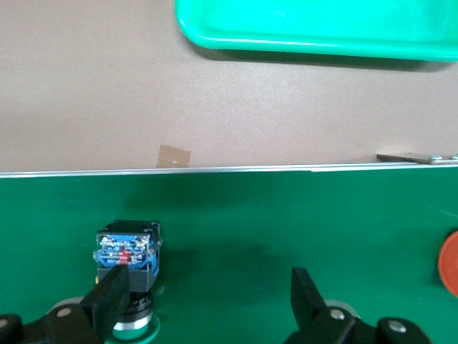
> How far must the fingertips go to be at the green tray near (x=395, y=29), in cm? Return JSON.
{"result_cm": 25.4}
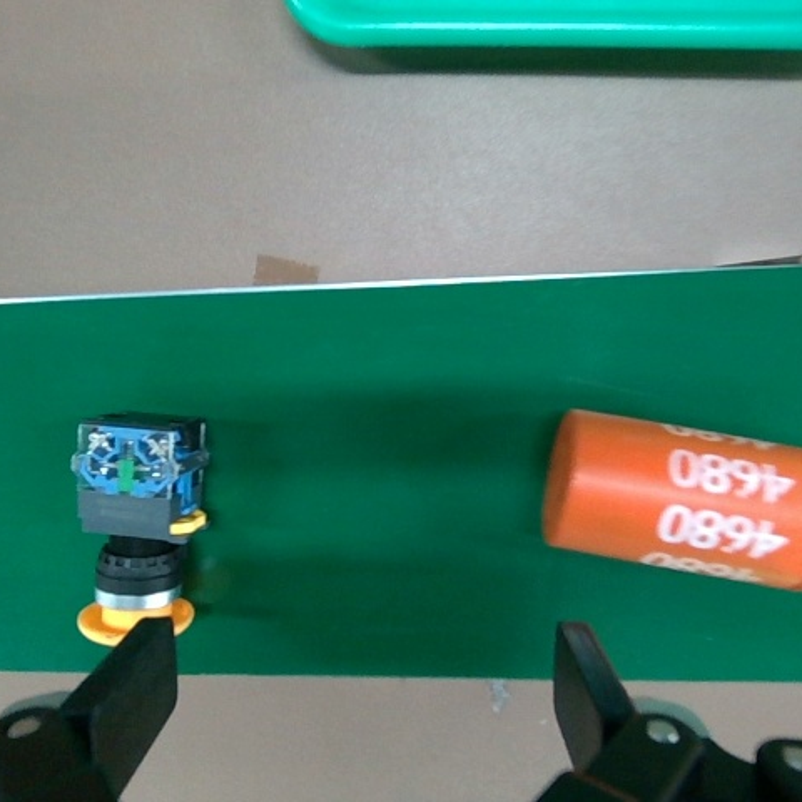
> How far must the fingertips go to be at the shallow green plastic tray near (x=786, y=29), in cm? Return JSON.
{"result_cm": 25.7}
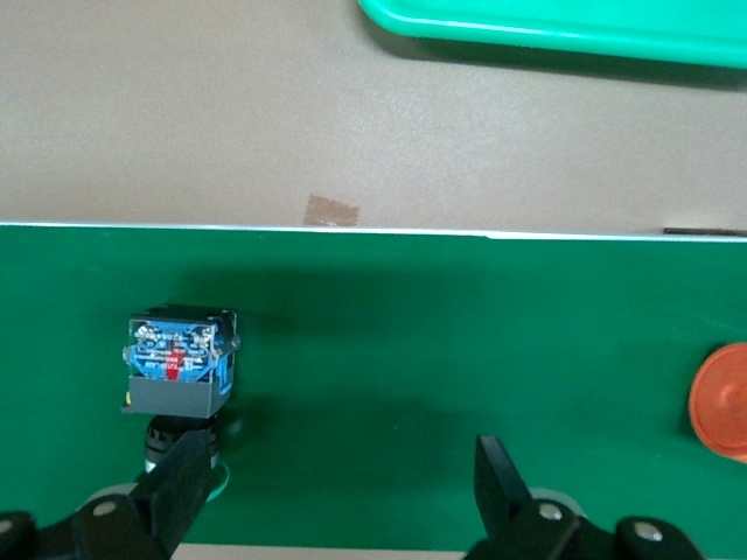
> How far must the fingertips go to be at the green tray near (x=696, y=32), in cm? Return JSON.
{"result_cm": 27.2}
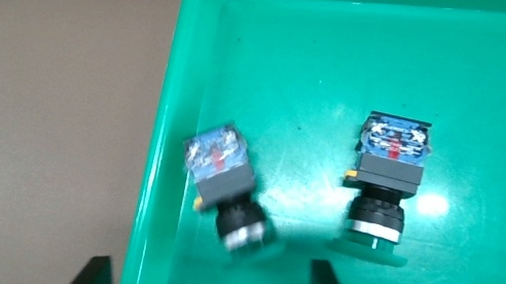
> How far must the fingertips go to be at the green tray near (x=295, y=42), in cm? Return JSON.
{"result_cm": 16.7}
